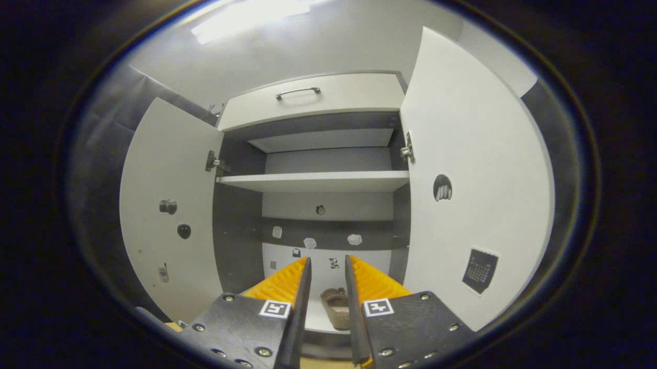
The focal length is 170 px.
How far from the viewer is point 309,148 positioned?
0.590 meters

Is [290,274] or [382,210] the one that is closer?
[290,274]

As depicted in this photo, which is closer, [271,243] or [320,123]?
[320,123]

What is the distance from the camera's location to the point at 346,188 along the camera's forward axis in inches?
18.36

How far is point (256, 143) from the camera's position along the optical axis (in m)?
0.534

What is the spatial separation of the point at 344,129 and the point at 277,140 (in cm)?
22.8

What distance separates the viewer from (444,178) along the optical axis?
0.541 feet

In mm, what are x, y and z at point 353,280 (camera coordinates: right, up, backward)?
(17, -74, -96)

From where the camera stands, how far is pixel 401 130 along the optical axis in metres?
0.355

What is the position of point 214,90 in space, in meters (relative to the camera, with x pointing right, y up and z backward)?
(-1.038, 0.993, -1.047)

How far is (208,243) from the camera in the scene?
321mm

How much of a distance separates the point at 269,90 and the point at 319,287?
29.74 inches

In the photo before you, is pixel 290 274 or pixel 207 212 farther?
pixel 207 212

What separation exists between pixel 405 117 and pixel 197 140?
464 millimetres

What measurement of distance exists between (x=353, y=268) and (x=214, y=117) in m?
1.119

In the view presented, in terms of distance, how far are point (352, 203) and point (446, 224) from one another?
41.6 cm

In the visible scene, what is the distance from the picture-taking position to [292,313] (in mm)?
60

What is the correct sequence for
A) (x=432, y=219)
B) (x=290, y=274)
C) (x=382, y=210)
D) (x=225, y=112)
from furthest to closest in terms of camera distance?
(x=382, y=210)
(x=225, y=112)
(x=432, y=219)
(x=290, y=274)

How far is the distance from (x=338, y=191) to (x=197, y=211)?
40.8cm

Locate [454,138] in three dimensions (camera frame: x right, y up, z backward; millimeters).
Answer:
(132, 55, -135)

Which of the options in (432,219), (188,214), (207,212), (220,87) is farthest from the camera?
(220,87)

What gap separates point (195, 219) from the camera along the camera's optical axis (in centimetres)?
29.1

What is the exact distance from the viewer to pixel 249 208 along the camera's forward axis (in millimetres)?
536
